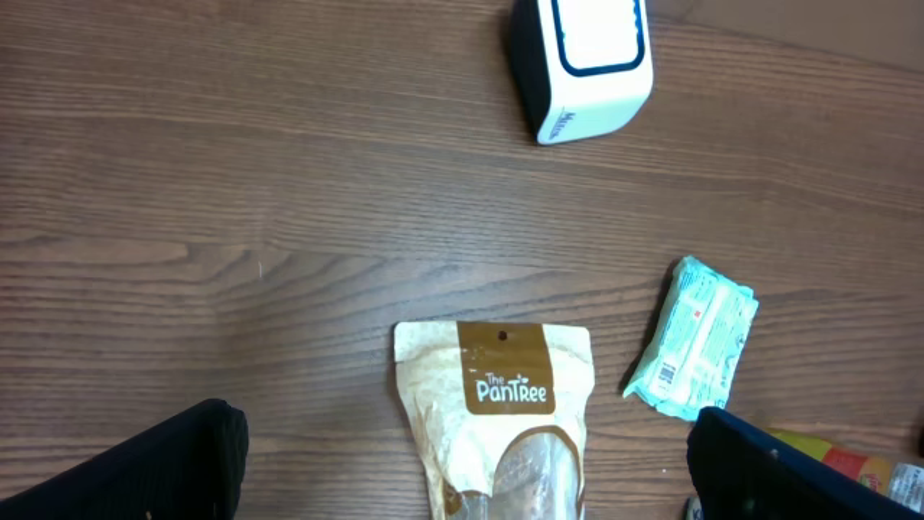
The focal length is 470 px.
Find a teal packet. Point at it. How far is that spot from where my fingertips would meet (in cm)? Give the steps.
Where the fingertips would meet: pixel (458, 427), depth ≈ 9.5 cm
Teal packet: pixel (685, 373), depth ≈ 35.9 cm
Forward = object depth - fingertip depth = 35.9 - 9.5 = 26.4 cm
Right of the fingertips ≈ 17.1 cm
Down from the fingertips ≈ 5.3 cm
Distance = sqrt(forward^2 + right^2 + down^2) = sqrt(26.4^2 + 17.1^2 + 5.3^2) = 31.9 cm
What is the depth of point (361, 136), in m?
0.358
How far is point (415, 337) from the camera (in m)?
0.322
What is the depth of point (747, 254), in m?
0.422
